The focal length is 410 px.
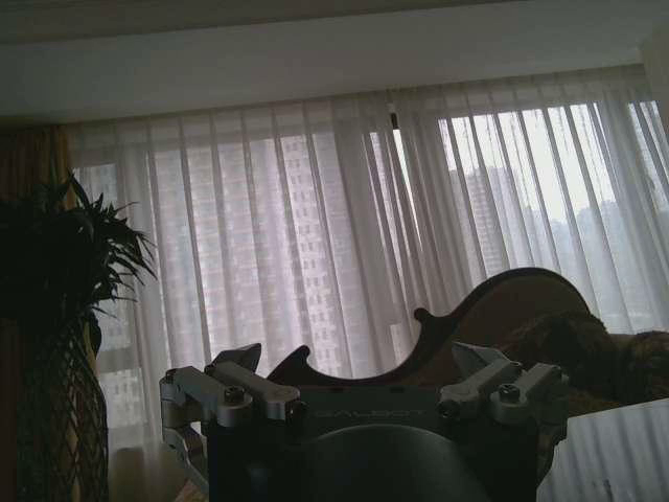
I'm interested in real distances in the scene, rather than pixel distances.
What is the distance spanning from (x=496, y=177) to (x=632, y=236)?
3.196 feet

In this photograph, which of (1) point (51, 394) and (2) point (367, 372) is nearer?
(1) point (51, 394)

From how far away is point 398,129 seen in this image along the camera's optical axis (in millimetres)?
2630

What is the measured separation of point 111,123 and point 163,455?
6.256 feet

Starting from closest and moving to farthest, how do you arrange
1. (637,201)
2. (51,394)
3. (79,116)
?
1. (51,394)
2. (79,116)
3. (637,201)

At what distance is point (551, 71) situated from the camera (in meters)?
2.504

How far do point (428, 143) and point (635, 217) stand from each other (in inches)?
56.86

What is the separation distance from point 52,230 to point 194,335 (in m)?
1.012

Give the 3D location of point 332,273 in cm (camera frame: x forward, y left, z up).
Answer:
(241.6, 1.5, -11.7)

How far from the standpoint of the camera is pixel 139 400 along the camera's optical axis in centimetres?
223.0

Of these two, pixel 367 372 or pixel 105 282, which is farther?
pixel 367 372

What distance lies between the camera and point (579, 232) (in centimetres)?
260.3

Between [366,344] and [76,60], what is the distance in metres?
1.959

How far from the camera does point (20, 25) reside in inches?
61.22

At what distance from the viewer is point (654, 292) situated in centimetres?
257.5

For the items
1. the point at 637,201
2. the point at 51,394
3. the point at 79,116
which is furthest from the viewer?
the point at 637,201

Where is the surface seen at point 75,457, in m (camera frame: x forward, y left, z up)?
(1.574, 1.010, -0.796)

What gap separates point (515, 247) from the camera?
256.6cm

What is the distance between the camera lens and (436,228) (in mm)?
2540

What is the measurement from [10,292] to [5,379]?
2.729ft

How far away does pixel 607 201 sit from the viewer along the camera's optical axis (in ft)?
8.717

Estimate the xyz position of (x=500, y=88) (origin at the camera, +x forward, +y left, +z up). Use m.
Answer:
(2.732, -1.103, 1.106)

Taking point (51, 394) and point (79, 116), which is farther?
point (79, 116)
